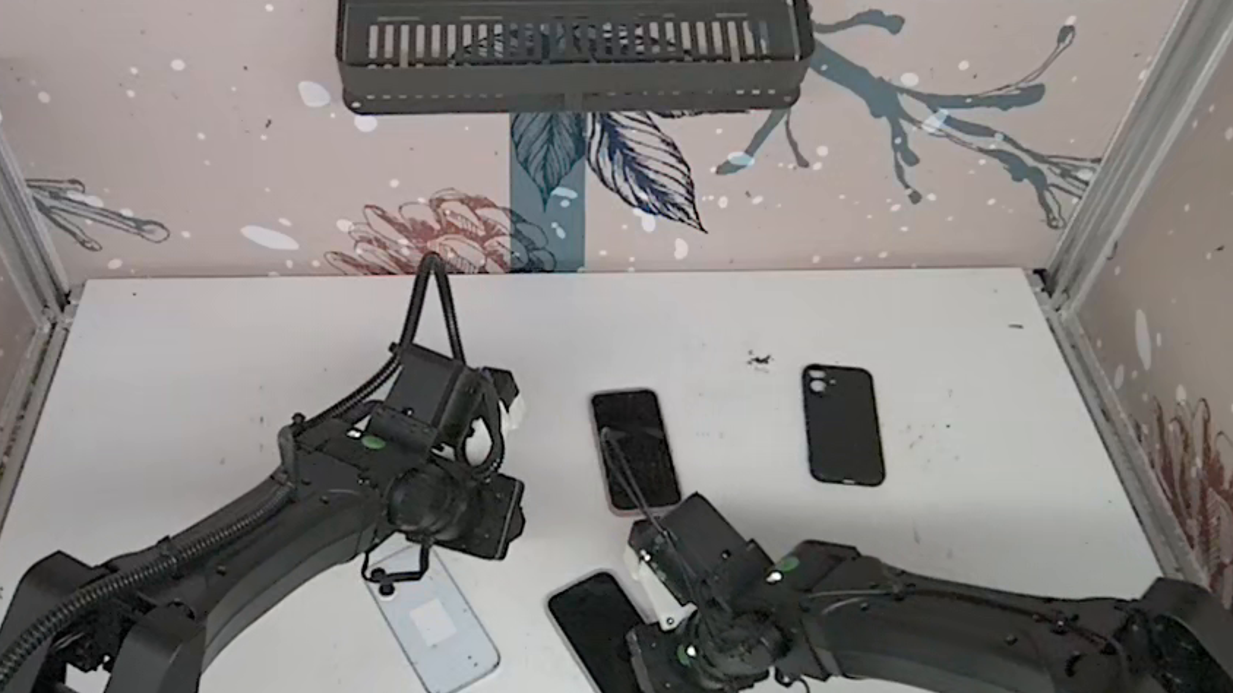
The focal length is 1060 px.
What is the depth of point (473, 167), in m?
1.152
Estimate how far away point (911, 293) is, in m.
1.250
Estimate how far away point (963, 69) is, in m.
1.069
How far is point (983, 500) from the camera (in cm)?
104.8
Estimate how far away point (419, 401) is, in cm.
73.7
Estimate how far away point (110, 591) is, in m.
0.511
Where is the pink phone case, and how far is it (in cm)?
(639, 468), 107.8 cm
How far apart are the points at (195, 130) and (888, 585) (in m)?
0.844
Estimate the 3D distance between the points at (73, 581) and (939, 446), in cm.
87.7
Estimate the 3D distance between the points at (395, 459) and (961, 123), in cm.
77.1
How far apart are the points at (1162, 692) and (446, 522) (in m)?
0.455
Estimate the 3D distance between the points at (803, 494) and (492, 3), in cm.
55.8
